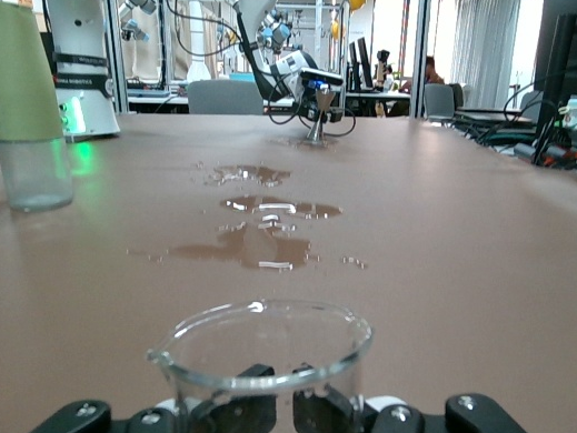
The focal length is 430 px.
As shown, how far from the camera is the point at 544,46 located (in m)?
1.222

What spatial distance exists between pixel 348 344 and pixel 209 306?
18.3 cm

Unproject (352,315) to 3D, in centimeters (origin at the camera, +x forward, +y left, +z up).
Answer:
(22.6, -3.4, -5.3)

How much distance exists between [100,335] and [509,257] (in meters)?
0.366

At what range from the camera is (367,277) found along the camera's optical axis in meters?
0.372

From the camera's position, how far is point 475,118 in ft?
4.520

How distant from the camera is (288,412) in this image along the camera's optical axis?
0.102 meters

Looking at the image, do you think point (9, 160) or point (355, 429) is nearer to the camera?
point (355, 429)

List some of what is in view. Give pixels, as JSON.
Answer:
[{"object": "glass beaker", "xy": [259, 365]}]

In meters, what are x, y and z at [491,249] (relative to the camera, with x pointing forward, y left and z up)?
(0.431, -0.210, -0.034)

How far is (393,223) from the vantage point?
1.661 feet

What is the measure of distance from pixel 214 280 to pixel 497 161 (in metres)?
0.738

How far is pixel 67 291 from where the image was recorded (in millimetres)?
350

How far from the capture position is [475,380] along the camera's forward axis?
0.801 feet

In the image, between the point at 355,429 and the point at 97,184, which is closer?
the point at 355,429

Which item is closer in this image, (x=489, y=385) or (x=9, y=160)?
(x=489, y=385)

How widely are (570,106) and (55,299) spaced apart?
1.240 meters

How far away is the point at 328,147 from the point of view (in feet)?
3.345
